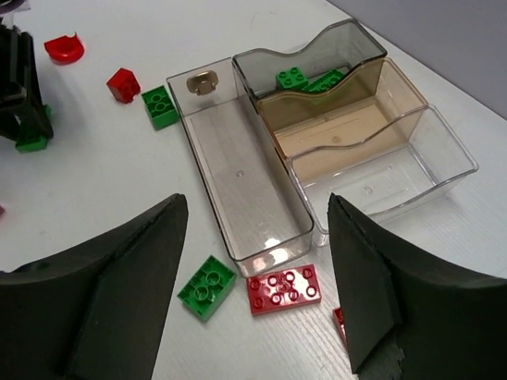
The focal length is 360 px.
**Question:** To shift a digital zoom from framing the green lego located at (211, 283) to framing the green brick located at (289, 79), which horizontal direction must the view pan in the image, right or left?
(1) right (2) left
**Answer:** (1)

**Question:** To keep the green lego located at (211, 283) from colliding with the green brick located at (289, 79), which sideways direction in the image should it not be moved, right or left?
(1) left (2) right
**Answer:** (2)

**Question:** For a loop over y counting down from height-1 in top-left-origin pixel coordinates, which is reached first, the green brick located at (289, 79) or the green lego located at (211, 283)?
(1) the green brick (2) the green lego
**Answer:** (2)

